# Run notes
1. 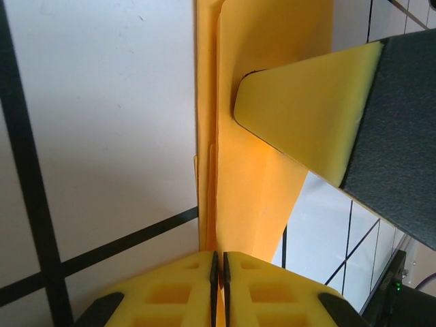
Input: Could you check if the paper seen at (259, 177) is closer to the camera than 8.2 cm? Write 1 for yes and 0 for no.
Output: 0
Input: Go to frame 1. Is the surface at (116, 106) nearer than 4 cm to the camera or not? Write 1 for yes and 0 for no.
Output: 0
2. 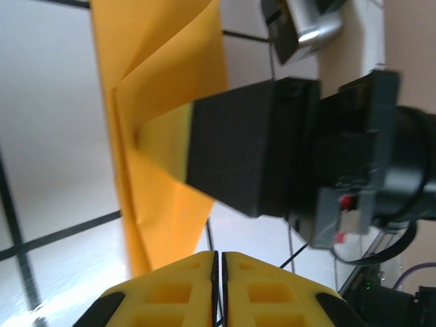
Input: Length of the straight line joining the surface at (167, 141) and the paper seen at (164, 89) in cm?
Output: 4.8
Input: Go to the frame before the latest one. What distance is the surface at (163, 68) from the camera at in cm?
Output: 7.2
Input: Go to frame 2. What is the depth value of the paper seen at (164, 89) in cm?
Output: 15.4
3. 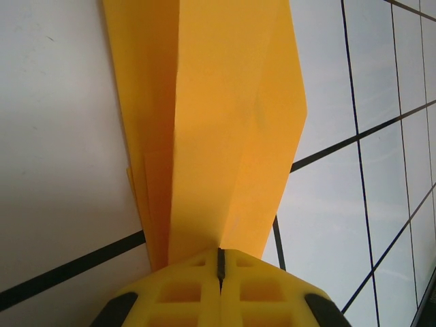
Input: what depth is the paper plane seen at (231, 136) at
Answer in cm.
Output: 9.3
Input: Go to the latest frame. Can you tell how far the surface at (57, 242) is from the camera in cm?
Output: 6.6
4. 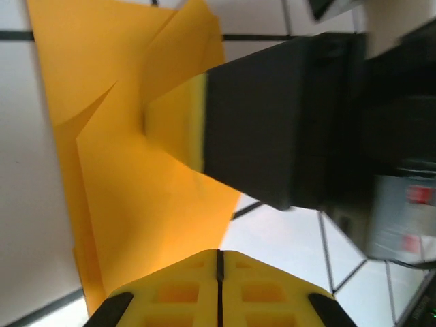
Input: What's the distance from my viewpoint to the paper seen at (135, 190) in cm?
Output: 12.1
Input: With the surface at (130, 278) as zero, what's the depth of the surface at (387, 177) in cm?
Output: -4.8
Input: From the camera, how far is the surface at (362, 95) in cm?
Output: 9.0
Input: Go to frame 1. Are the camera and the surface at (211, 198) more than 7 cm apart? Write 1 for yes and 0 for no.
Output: 1
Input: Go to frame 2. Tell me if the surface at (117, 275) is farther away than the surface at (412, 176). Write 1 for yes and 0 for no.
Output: 1
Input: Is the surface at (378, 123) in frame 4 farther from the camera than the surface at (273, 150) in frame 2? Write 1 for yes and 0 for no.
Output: 0
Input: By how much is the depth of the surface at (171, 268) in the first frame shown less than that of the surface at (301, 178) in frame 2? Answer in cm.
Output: 3.9
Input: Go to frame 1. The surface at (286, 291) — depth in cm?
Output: 7.0
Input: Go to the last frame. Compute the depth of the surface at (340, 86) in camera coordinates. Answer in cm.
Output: 9.3
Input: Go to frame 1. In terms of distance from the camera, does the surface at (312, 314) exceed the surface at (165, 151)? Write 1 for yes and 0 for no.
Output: 0
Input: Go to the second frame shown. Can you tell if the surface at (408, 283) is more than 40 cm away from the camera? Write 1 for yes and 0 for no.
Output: 1
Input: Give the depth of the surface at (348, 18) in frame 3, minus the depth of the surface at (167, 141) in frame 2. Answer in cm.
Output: 5.3
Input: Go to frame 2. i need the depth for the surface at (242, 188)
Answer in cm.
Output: 11.0
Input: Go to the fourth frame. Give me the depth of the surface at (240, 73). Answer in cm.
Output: 8.9
